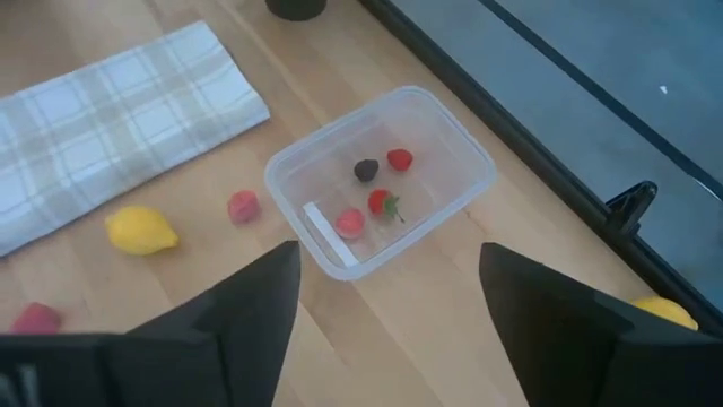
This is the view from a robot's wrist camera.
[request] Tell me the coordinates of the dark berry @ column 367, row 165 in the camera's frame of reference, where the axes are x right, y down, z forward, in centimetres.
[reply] (0.6, -4.0, 38.3)
